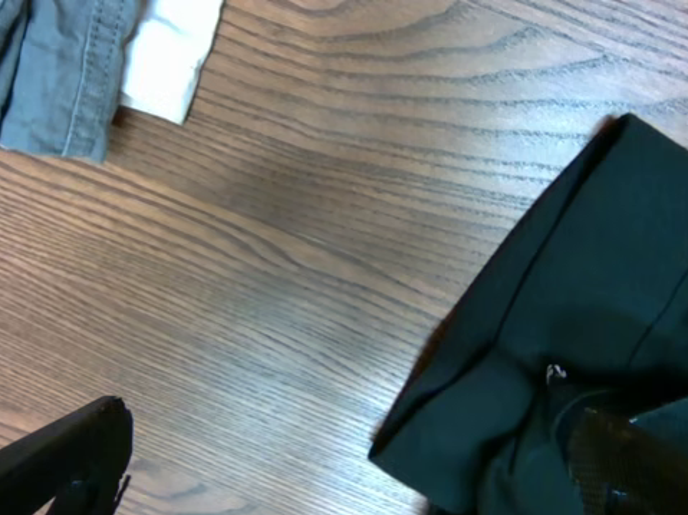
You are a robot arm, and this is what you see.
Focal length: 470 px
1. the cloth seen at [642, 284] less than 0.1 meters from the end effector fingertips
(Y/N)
N
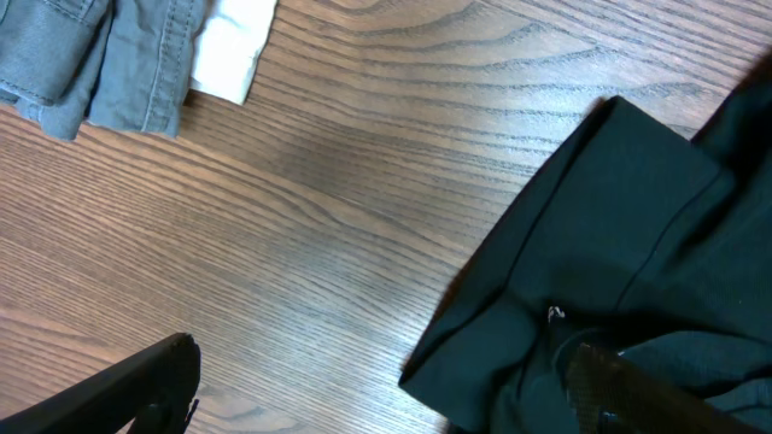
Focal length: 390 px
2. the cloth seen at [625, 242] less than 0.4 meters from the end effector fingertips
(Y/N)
Y
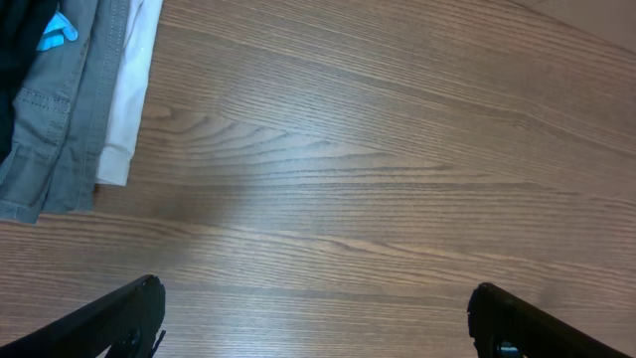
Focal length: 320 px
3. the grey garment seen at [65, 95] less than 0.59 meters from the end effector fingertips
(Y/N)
Y
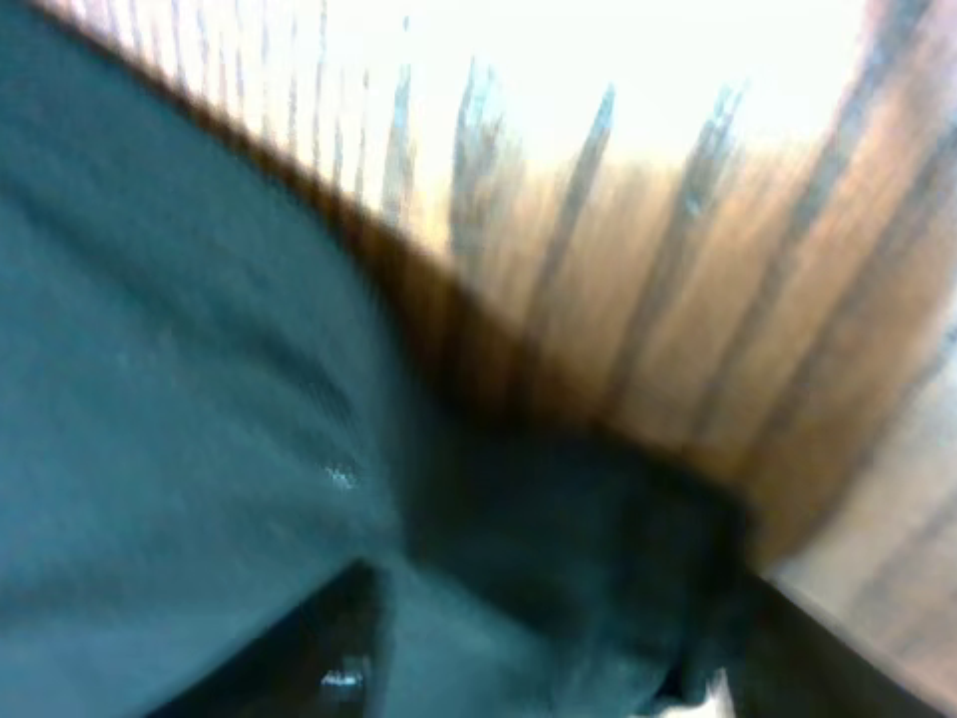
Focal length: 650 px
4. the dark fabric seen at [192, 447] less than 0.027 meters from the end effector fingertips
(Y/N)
N
